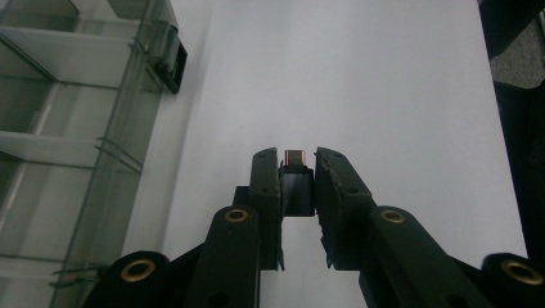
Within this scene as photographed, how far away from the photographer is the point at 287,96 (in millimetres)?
165

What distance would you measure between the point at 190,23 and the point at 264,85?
65 mm

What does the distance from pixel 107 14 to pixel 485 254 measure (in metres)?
0.26

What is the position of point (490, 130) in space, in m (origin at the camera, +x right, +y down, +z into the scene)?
(0.130, -0.014, 0.165)

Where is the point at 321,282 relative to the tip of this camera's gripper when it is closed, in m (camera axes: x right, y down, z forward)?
(0.014, 0.055, 0.022)

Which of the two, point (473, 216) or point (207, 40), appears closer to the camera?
point (473, 216)

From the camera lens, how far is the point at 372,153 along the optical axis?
157mm

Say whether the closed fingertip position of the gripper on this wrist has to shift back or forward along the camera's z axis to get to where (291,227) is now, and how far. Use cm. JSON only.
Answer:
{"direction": "forward", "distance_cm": 2.9}

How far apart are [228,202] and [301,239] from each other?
0.138ft

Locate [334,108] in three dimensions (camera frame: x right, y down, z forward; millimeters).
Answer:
(37, -27, 164)

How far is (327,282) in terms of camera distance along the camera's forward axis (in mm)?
136

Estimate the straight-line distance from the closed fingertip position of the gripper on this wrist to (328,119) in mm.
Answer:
60

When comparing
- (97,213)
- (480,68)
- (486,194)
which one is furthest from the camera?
(480,68)

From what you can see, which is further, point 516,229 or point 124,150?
point 516,229

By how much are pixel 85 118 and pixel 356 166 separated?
15.4 cm

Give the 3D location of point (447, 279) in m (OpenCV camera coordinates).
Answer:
(0.031, 0.022, 0.048)

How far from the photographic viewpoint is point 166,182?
0.482 ft

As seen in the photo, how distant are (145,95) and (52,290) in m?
0.10

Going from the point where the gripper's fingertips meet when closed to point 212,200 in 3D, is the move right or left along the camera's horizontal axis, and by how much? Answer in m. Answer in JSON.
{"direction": "left", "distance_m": 0.041}

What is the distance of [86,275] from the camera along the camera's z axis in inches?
3.97

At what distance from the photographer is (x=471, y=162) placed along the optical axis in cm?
15.8

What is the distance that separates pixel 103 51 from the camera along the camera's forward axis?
131 mm

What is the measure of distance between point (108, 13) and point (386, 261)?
0.693 ft

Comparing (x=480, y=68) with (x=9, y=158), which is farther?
(x=480, y=68)

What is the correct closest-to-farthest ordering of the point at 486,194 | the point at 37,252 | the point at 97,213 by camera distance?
the point at 97,213, the point at 37,252, the point at 486,194

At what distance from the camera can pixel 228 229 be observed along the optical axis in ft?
0.21

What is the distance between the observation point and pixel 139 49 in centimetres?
12.6
